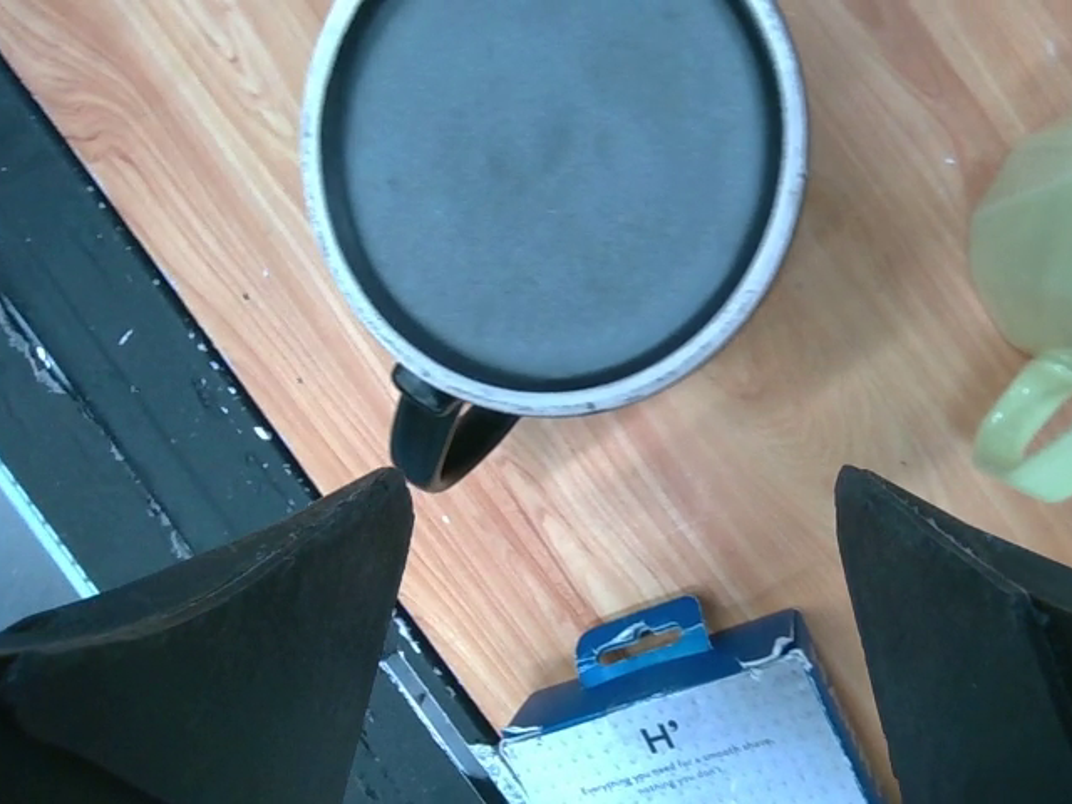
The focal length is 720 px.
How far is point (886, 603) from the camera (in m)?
0.119
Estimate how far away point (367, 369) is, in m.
0.276
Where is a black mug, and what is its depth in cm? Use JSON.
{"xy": [555, 143], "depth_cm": 13.7}
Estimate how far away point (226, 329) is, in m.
0.286
